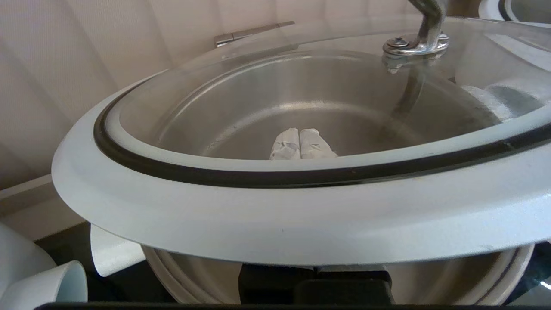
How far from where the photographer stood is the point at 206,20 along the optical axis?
353mm

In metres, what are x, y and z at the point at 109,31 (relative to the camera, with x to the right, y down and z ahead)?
(-0.192, -0.148, 0.322)

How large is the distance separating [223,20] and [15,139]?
0.305 meters

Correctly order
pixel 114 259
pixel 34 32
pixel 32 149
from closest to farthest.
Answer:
pixel 114 259 → pixel 34 32 → pixel 32 149

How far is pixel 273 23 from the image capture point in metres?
0.386

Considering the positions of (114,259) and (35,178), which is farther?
(35,178)

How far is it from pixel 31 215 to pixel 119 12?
0.283 m

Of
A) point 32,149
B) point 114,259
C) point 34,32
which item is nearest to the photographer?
point 114,259

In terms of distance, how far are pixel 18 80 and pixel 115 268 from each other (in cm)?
26.1

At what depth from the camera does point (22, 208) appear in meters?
0.369

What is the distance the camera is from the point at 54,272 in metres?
0.210

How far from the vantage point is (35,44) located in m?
0.304

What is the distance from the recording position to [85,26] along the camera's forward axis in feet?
1.019

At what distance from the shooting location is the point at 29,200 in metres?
0.369

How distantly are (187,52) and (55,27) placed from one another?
14.0 centimetres

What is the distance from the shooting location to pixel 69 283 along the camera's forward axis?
0.713ft

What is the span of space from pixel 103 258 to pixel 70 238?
0.160m

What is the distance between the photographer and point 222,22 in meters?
0.361

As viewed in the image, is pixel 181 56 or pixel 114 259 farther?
pixel 181 56

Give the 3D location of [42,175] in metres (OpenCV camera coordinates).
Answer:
(-0.330, 0.023, 0.394)

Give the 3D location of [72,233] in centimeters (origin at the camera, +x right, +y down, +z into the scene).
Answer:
(-24.7, 9.0, 33.9)

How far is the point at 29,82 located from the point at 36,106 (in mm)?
32
